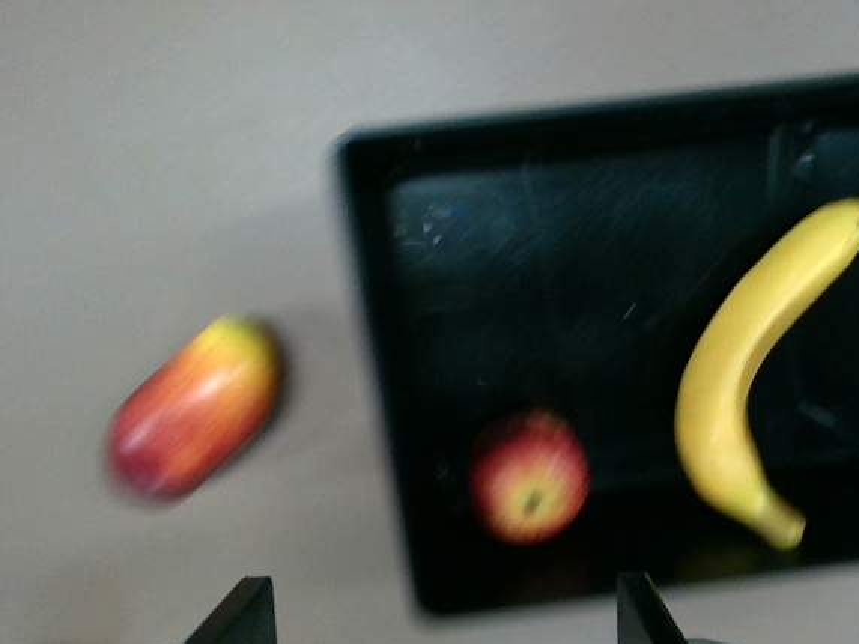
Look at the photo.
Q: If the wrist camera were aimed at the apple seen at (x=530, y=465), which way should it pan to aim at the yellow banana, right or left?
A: right
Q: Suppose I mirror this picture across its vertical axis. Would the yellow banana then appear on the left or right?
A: left
